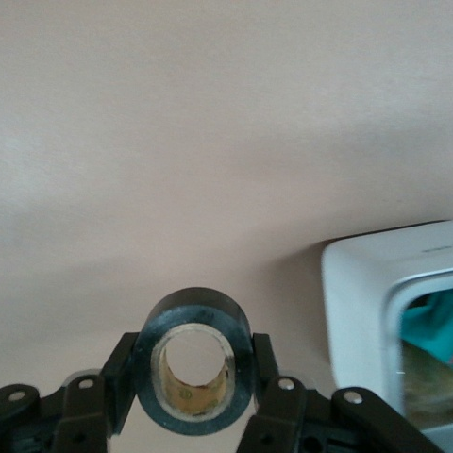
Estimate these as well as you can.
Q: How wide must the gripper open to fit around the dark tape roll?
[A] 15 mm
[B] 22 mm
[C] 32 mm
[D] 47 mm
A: D
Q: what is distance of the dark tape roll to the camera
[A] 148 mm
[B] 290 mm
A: A
